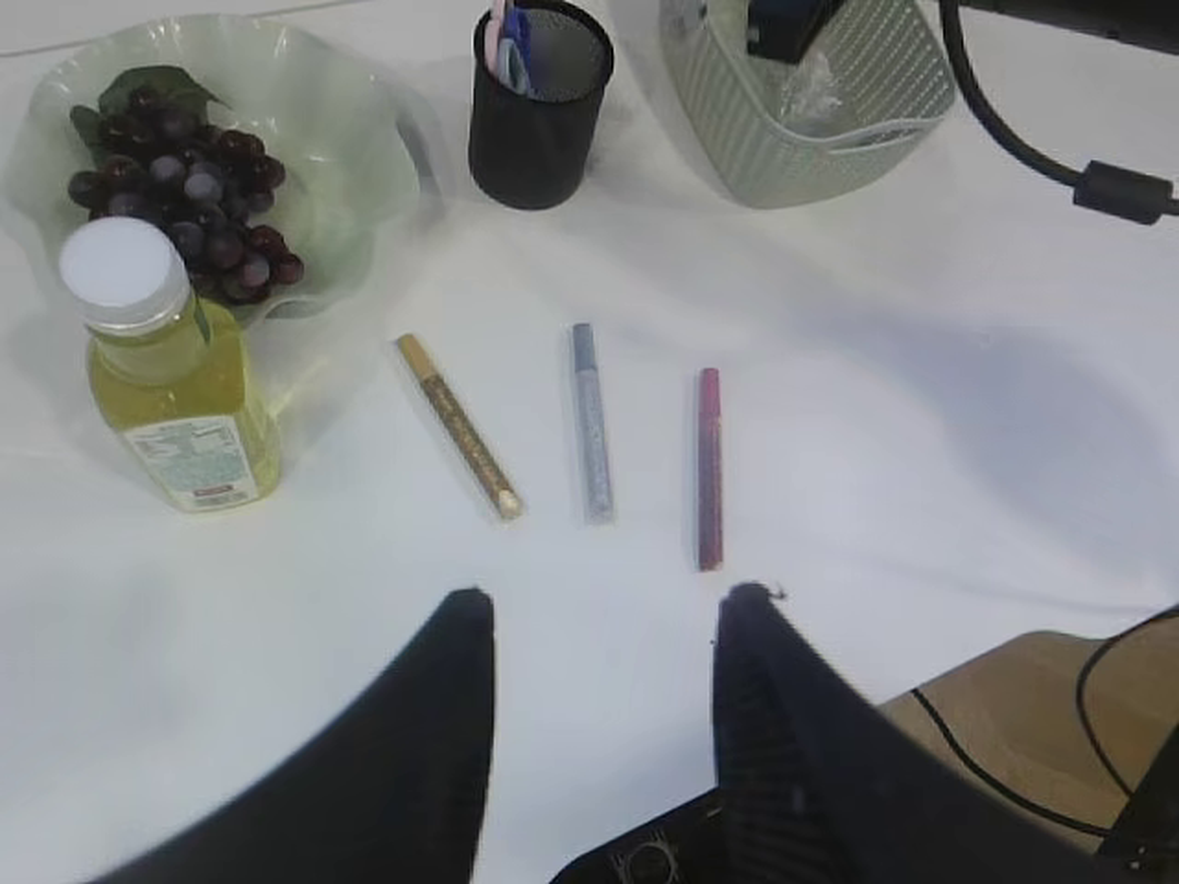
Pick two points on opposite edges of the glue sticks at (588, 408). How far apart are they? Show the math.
Real size ~ 12.7 cm
Edge pixels: (579, 325), (601, 521)
Apparent size = sqrt((601 - 579)**2 + (521 - 325)**2) = 197 px
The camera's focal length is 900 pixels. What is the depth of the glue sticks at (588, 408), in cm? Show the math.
Distance from the camera = focal length * real size / apparent size = 900 * 12.7 / 197 = 58.0 cm
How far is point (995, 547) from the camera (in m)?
0.57
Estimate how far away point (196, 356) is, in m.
0.37
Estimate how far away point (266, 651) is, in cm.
47.1
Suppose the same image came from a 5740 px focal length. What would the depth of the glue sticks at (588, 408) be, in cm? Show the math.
Distance from the camera = focal length * real size / apparent size = 5740 * 12.7 / 197 = 370.0 cm
